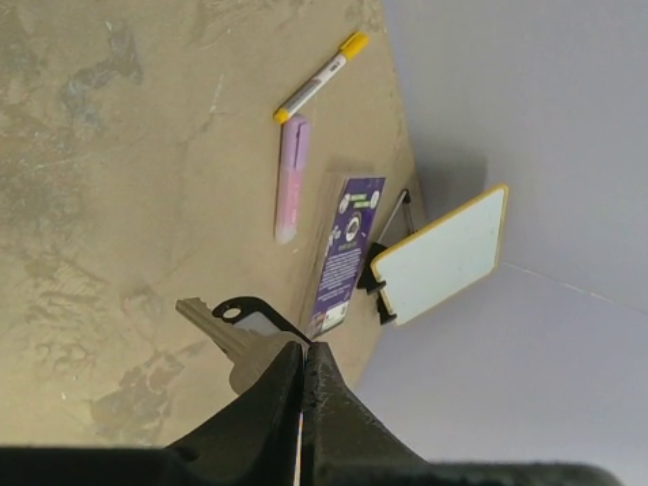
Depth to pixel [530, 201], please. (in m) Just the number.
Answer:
0.748
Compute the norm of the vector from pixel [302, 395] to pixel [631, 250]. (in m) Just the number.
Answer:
0.771
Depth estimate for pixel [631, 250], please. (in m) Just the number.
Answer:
0.739
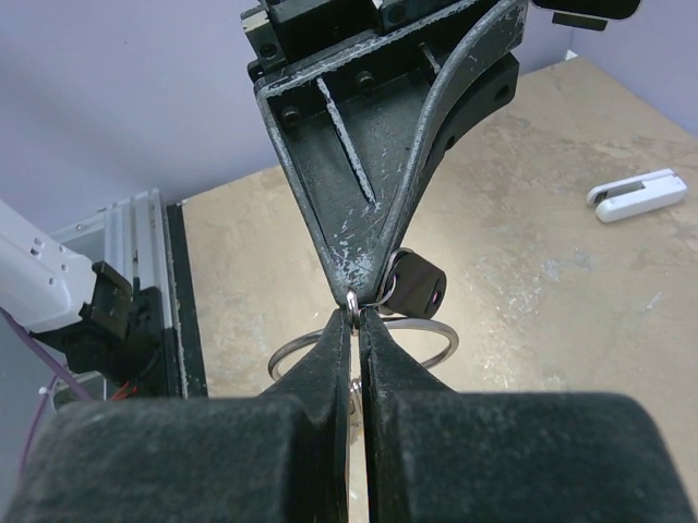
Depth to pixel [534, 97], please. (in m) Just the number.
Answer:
0.673
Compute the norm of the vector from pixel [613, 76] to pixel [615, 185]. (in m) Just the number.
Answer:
0.278
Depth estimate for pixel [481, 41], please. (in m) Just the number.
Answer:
0.145
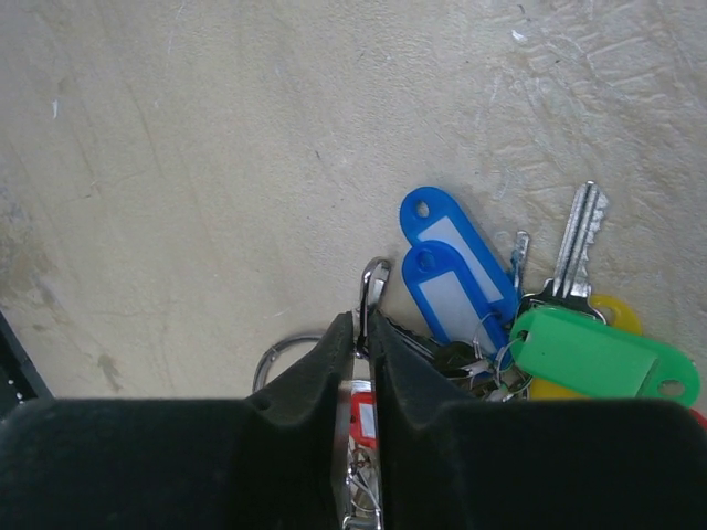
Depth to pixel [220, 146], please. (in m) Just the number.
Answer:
0.164
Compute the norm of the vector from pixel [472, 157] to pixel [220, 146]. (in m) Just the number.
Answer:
0.095
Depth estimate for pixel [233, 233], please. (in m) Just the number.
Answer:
0.172
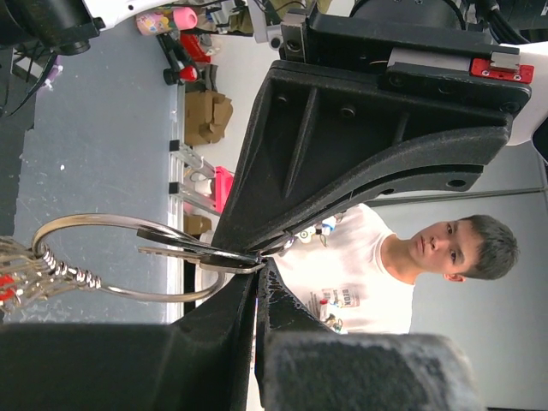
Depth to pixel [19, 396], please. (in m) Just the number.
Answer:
0.029
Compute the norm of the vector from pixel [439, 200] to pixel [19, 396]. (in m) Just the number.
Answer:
3.098
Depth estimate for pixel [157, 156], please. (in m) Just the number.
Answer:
0.778
